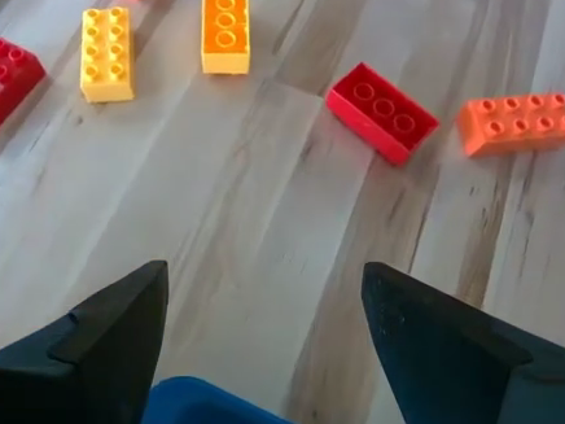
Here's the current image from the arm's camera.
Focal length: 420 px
Range to the point at <303, 293> in cm? Round it.
24 cm
Roughly how far is the point at <53, 205> from the point at <166, 195> in the actual scene in cm? Round it.
7 cm
What's the distance between the point at <79, 193> and the point at <468, 292> in cm? Round it.
24 cm
distance camera the point at <415, 167>
(Unit: cm) Round it.
28 cm
